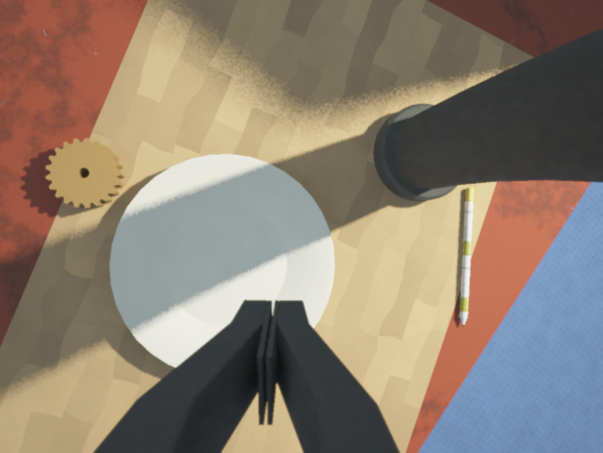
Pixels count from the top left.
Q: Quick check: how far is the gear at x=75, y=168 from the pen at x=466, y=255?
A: 0.355 m
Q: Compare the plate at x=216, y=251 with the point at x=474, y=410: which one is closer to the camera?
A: the plate at x=216, y=251
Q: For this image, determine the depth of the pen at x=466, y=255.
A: 0.437 m
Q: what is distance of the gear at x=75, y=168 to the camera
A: 0.354 m
